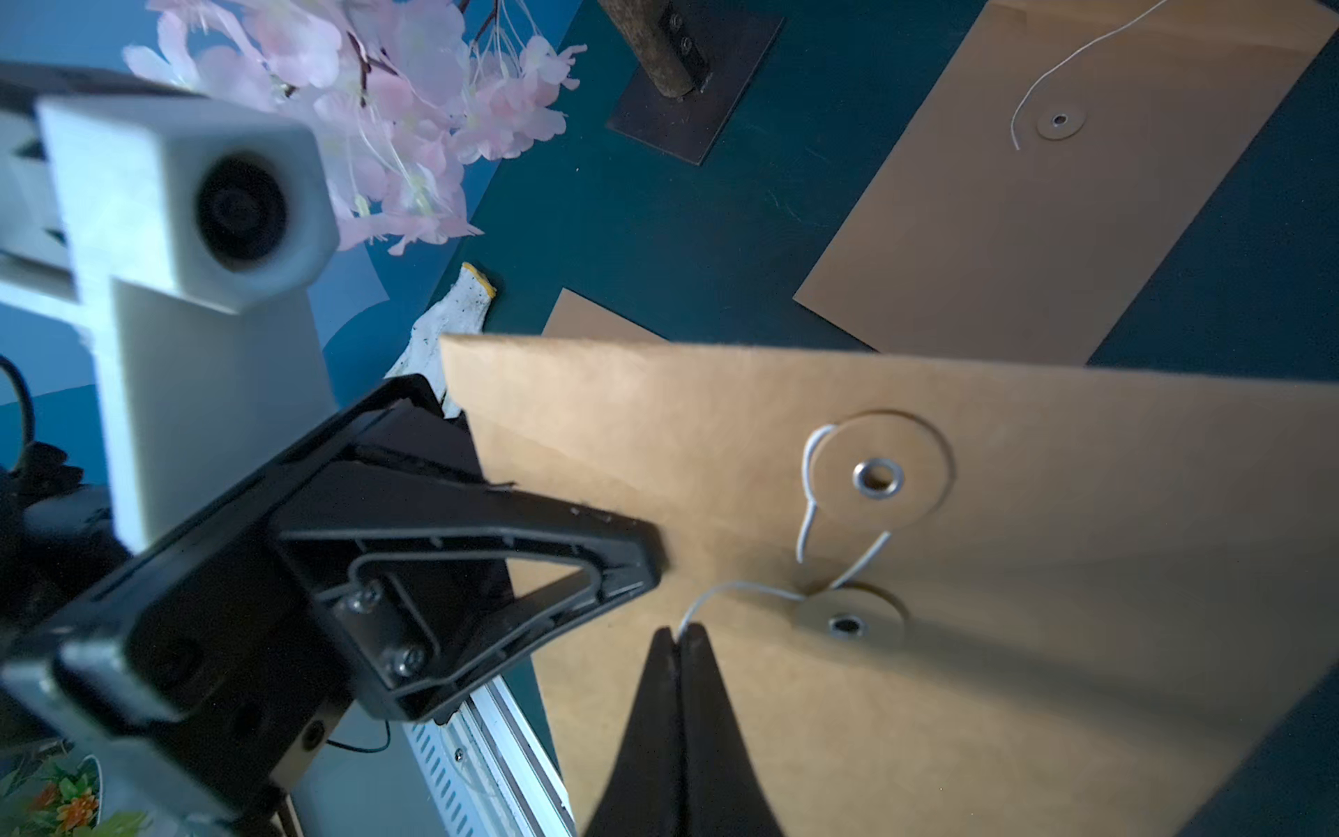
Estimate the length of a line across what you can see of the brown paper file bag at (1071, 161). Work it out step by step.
Physical span ≈ 18.2 cm
Opposite edges: (946, 67), (1176, 240)
Span in pixels = √((1176 − 946)² + (240 − 67)²) = 288 px
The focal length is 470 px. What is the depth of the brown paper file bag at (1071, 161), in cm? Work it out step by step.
Depth = focal length × physical span / span in pixels = 470 × 18.2 / 288 = 29.7 cm
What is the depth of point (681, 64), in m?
0.43
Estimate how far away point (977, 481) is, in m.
0.09
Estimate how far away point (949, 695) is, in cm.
11.5
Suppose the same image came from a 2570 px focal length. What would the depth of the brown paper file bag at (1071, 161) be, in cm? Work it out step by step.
Depth = focal length × physical span / span in pixels = 2570 × 18.2 / 288 = 162.4 cm
